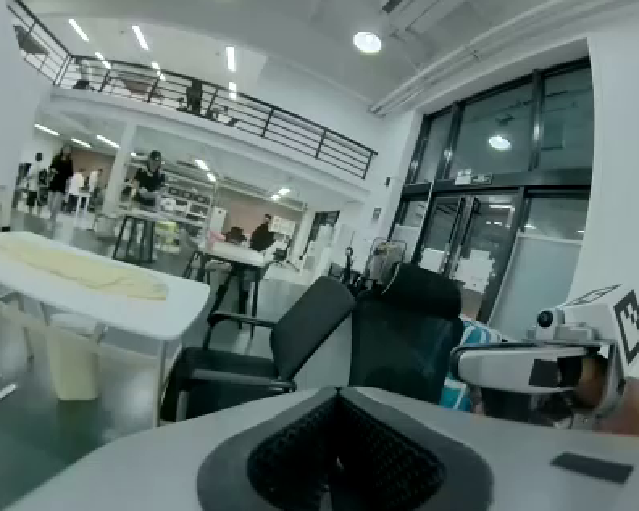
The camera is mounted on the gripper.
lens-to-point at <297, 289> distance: 5.44 meters.
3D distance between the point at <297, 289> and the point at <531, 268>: 4.39 meters.
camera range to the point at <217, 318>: 1.15 meters.
